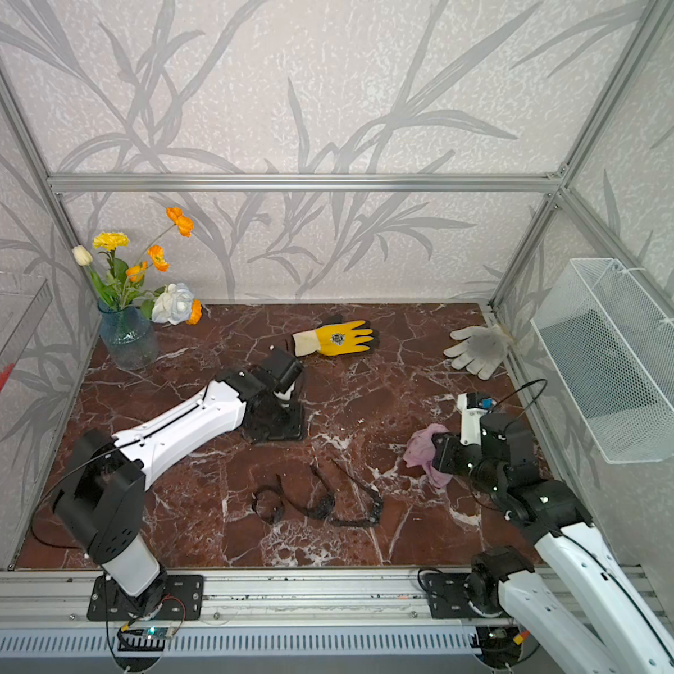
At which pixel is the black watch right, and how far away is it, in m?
(376, 515), 0.805 m
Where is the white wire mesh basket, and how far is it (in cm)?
(591, 335), 98.9 cm
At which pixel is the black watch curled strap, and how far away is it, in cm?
(267, 504), 86.2 cm
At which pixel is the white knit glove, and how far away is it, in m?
(482, 348), 1.120 m
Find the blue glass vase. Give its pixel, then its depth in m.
(132, 347), 1.024 m
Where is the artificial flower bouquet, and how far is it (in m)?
(172, 303), 0.832 m
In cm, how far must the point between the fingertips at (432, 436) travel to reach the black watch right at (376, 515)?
18.9
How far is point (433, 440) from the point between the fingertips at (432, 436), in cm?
1.4
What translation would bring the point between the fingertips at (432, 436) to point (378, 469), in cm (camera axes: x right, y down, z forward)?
-8.1, 9.7, 10.8
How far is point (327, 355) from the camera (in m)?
1.100
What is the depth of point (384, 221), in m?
1.077
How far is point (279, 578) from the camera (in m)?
0.783
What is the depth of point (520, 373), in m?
1.121
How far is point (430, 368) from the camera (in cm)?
108.4
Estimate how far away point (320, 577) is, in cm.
78.3
